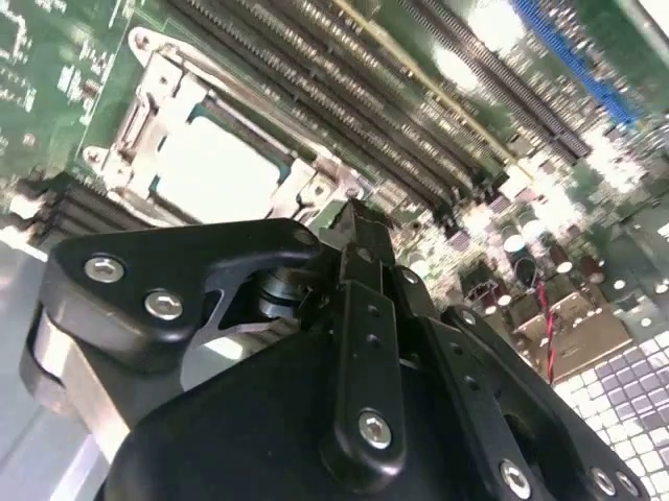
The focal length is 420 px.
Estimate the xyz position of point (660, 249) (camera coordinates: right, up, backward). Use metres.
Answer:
(0.122, -0.001, -0.152)

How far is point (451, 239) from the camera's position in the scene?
16.1cm

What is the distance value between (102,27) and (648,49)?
15.9cm

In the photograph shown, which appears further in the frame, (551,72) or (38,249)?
(38,249)

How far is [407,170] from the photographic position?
0.539 ft

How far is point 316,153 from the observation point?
0.533 feet

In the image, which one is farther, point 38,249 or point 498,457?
point 38,249

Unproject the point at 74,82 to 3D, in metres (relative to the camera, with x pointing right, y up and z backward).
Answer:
(-0.098, 0.063, -0.155)

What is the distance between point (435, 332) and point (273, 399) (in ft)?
0.140

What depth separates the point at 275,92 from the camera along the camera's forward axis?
0.149 m

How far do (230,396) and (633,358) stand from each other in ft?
0.538

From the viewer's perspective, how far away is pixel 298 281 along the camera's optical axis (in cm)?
10.8

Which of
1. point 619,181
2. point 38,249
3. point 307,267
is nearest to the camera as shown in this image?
point 307,267

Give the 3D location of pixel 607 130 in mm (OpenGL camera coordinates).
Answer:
(100, 43, -149)

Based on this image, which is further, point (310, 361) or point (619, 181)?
point (619, 181)

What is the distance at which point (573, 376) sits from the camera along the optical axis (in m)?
0.173

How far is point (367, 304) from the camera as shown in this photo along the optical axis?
0.306 feet

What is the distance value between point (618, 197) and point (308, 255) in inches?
5.29

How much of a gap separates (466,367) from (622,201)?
0.127 m

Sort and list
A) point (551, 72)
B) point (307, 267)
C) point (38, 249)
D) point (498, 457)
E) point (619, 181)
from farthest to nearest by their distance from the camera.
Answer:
point (38, 249), point (619, 181), point (551, 72), point (307, 267), point (498, 457)

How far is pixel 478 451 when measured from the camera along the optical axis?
6.5 cm

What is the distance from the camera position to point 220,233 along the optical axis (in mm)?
95

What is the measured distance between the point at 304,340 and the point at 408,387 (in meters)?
0.023
